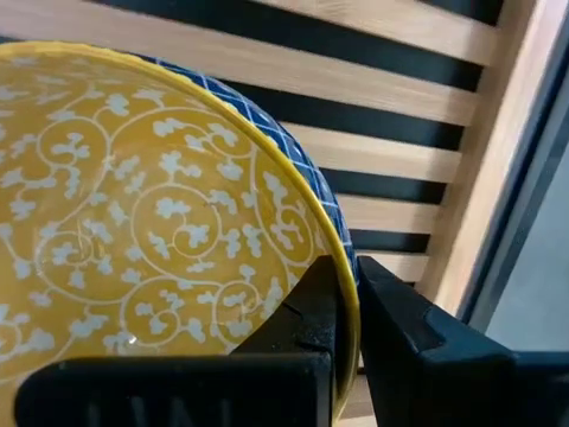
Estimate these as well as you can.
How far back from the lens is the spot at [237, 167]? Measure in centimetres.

12 cm.

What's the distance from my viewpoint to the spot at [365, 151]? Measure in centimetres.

17 cm.

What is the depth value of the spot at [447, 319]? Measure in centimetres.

7 cm.

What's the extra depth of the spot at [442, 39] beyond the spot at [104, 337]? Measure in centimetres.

3 cm.

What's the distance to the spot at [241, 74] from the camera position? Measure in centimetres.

15 cm.

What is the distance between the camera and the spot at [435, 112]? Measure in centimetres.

17 cm.

